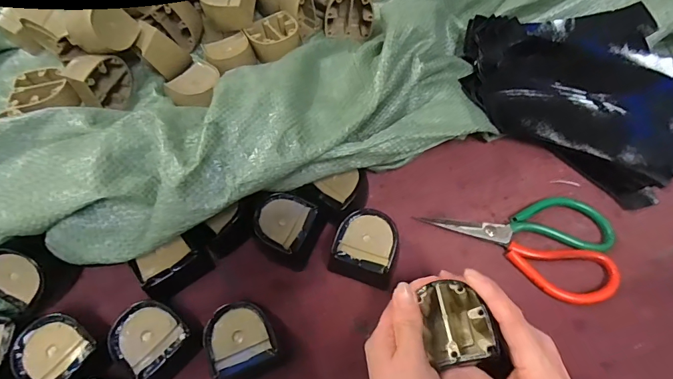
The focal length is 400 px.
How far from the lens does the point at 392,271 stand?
0.403 m

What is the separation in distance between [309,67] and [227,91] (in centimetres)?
10.3

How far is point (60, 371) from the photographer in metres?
0.337

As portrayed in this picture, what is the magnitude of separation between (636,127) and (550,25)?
15.8 cm

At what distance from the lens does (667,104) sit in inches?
17.49

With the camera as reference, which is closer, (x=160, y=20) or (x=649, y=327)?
(x=649, y=327)

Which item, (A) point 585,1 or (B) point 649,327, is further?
(A) point 585,1

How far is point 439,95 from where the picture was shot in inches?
16.87

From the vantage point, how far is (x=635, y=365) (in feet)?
1.169

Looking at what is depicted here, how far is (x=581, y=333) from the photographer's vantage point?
0.373 metres

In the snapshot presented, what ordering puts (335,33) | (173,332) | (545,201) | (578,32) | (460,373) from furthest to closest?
(335,33)
(578,32)
(545,201)
(173,332)
(460,373)

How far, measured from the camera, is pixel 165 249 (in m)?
0.392

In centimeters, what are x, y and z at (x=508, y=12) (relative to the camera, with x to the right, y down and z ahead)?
(21.3, -21.9, 49.2)

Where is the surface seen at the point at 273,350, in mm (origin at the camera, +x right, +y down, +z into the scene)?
(-53, 134, 338)

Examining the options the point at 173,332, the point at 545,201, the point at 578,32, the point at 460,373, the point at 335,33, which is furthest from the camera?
the point at 335,33

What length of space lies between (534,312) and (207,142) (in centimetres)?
34.1

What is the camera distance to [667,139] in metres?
0.438

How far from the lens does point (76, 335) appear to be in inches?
13.59

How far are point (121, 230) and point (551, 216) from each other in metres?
0.421

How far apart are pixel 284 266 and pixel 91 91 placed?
0.981 feet

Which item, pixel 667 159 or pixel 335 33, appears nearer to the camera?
pixel 667 159

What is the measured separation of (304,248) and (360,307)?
0.083 m

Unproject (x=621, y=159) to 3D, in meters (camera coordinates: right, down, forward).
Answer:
(0.309, -0.033, 0.430)
